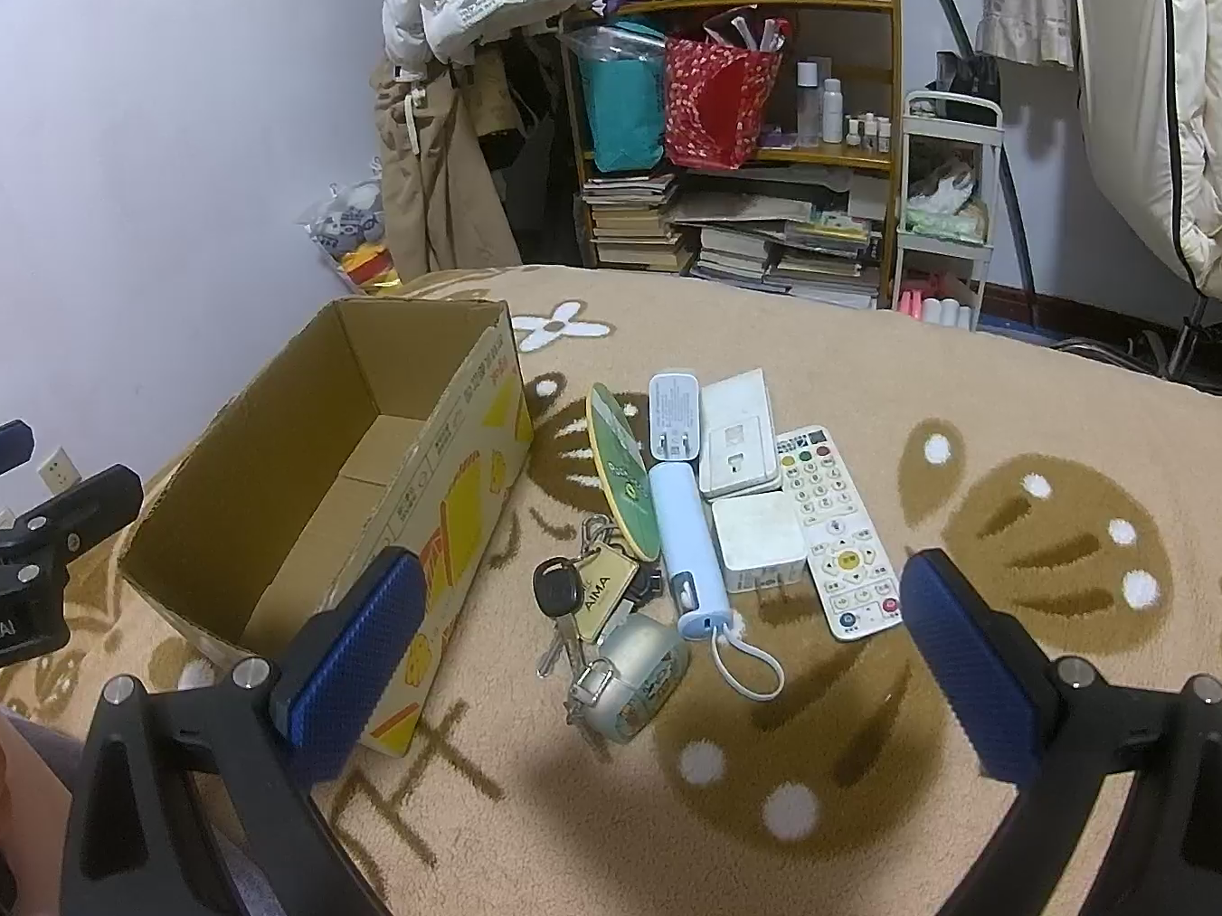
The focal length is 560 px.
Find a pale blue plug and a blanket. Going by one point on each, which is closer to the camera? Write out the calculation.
Pale blue plug: pixel (674, 414), depth: about 32.3 cm
Blanket: pixel (1072, 604), depth: about 23.2 cm
Compare the depths: 23.2 < 32.3
Closer: blanket
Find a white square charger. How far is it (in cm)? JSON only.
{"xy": [759, 540], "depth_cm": 28.5}
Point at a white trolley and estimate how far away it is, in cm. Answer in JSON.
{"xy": [945, 197], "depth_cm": 93.7}
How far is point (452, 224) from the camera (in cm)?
118.3
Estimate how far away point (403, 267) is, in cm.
117.4
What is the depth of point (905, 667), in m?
0.231
